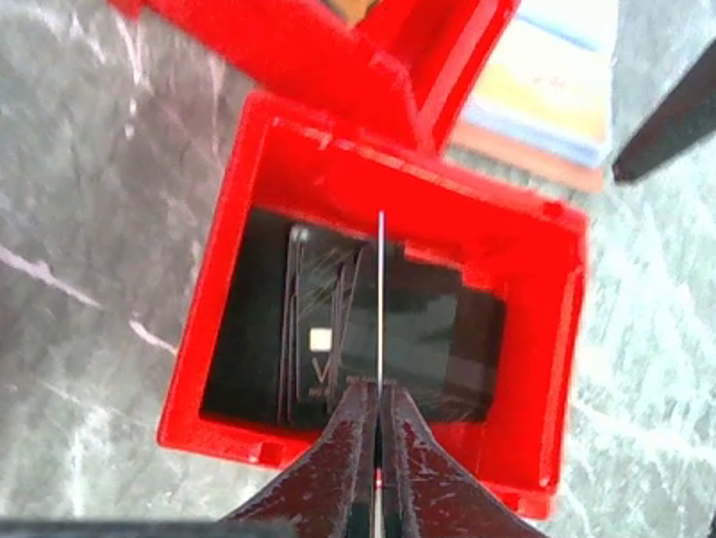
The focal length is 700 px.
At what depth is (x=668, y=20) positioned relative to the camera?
1.409ft

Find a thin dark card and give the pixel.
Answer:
(379, 299)

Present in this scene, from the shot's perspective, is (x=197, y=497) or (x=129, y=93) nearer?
(x=197, y=497)

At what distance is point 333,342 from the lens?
0.296 meters

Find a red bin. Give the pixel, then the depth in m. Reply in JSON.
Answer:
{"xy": [541, 397], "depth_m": 0.300}

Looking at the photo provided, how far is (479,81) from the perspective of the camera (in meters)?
0.346

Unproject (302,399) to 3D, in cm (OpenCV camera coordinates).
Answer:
(-2.3, 5.4, 28.8)

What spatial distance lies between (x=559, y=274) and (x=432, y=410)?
0.084 metres

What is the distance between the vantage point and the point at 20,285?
273 mm

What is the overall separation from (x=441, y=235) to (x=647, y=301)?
0.486ft

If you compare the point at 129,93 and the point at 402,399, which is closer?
the point at 402,399

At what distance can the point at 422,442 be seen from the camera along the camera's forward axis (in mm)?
108

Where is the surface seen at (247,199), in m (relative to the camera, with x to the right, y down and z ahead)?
(-0.036, -0.022, 0.230)

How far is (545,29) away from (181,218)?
0.217 meters

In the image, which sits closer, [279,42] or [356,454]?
[356,454]

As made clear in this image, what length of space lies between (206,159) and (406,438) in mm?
225

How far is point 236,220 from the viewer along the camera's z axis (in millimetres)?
227

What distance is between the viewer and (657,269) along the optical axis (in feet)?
1.277

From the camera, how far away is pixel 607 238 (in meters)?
0.381
